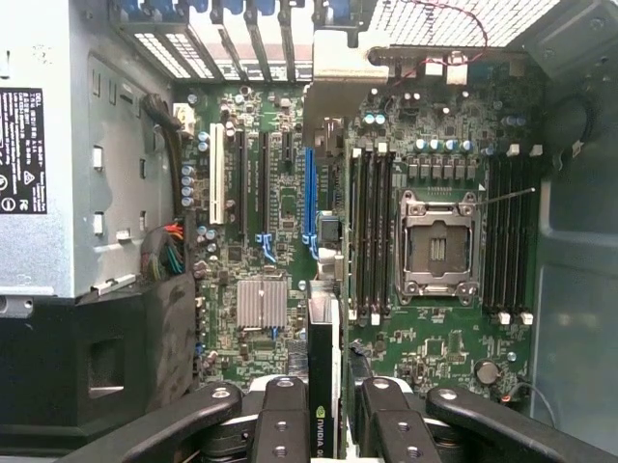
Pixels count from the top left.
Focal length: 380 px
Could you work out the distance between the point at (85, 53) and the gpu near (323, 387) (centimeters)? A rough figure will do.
About 21 cm

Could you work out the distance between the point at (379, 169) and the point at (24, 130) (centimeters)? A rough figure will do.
About 25 cm

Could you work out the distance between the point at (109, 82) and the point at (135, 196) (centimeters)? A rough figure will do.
About 8 cm

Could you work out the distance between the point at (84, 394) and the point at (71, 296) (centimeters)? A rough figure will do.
About 5 cm

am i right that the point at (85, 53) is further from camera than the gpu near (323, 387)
Yes

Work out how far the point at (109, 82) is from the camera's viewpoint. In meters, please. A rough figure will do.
About 0.23 m

